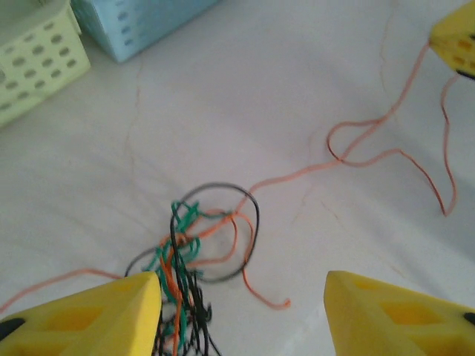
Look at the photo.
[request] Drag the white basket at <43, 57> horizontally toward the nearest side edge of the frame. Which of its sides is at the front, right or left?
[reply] left
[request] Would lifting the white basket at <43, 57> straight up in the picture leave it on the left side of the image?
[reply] yes
